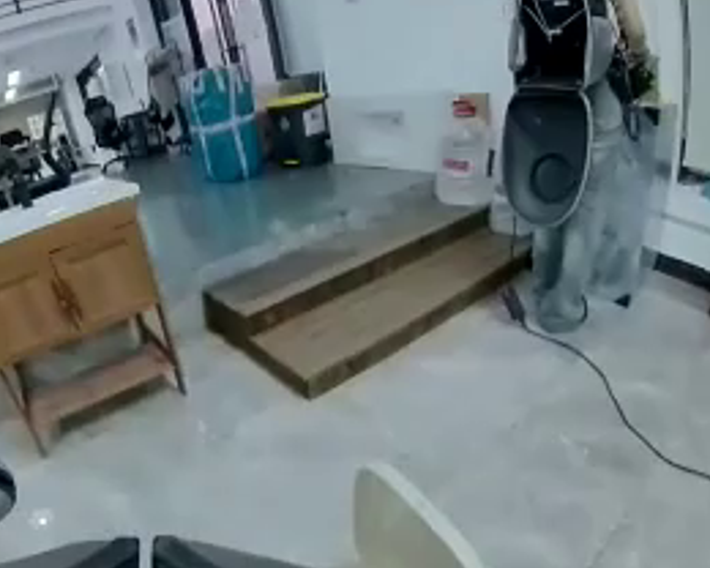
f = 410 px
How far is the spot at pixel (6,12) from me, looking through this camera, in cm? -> approximately 402.8 cm
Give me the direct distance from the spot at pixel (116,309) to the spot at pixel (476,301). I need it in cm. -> approximately 147.2 cm
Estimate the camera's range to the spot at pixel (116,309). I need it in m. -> approximately 1.071 m
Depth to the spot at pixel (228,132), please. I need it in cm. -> approximately 295.7 cm
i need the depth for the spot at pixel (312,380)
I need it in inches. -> approximately 52.3 in
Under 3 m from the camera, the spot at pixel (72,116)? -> no
